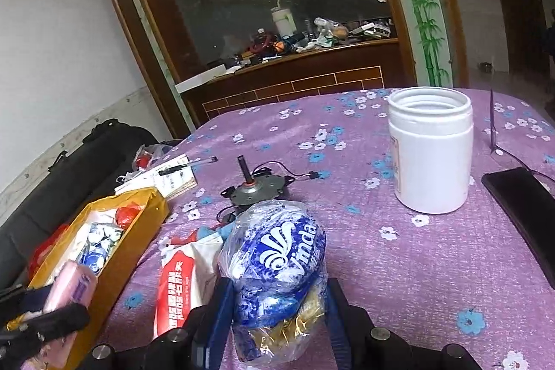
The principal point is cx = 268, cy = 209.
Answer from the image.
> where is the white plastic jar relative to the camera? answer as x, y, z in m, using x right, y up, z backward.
0.121, 0.076, -0.172
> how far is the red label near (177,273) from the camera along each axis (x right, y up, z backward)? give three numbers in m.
-0.082, -0.047, -0.206
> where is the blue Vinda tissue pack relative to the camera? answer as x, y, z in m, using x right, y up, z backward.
0.000, -0.014, -0.113
